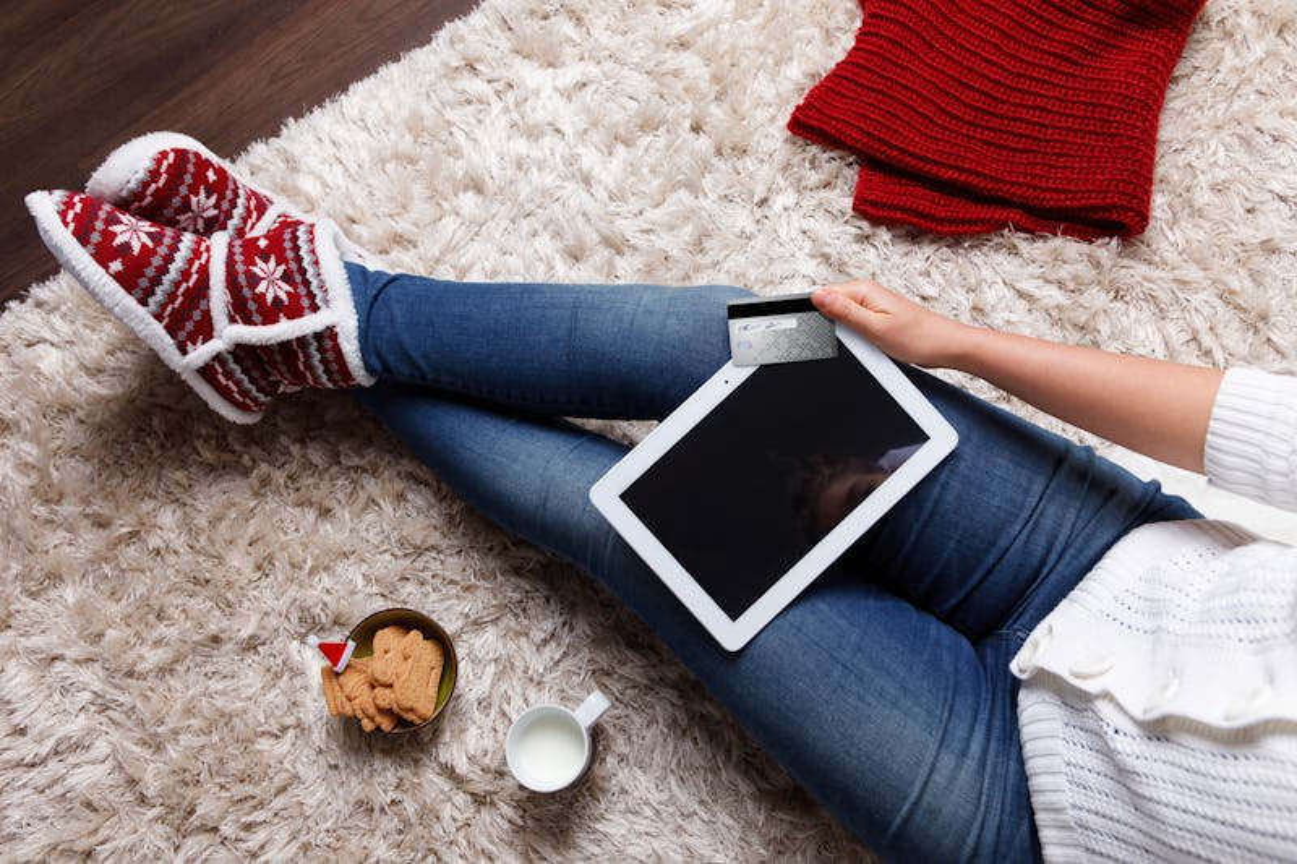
Grasp planning: width of the white tablet (centimeters)? around 17 centimeters
Does the bowl of cookies surpass 5.4 centimeters in width? Reply YES or NO. YES
What's the real length of the cookie at (417, 676), longest dimension (centimeters)? around 8 centimeters
Give me the longest visible dimension of the white mug. (in centimeters) around 10 centimeters
How wide do my fingers need to spread to hold the white mug (centimeters)? around 7 centimeters
how big is the credit card at (779, 331) lengthwise
(in centimeters) around 8 centimeters
More than 7 centimeters wide: is that true of the cookie at (417, 676)? Reply YES or NO. NO
How long is the red and white patterned slipper at (218, 299) in actual size (centimeters)? around 33 centimeters
